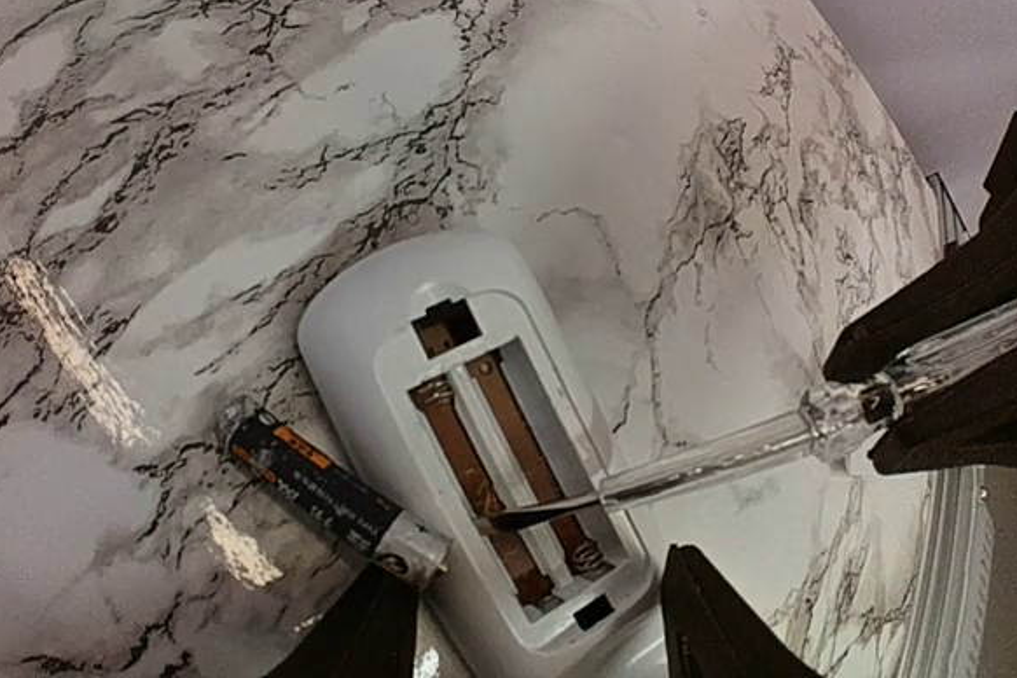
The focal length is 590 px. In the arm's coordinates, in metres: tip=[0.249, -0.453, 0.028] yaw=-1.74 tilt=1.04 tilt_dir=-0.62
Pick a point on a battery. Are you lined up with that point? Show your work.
Battery: at (322, 490)
Spot straight below the gripper: (539, 577)
Gap right in the picture: about -0.039 m
Gap up in the picture: about 0.013 m
Picture right, in the arm's axes = (cos(yaw), sin(yaw)) = (cos(-1.74), sin(-1.74)) = (-0.168, -0.986)
Picture up, in the arm's axes = (-sin(yaw), cos(yaw)) = (0.986, -0.168)
Move = gap right * picture right + gap up * picture up = -0.039 * (-0.168, -0.986) + 0.013 * (0.986, -0.168) = (0.019, 0.036) m
Target = tip + move = (0.249, -0.453) + (0.019, 0.036) = (0.268, -0.417) m
Distance to move = sqrt(0.019^2 + 0.036^2) = 0.041 m
Lined up (within 0.02 m)? 0.041 >= 0.02, so no
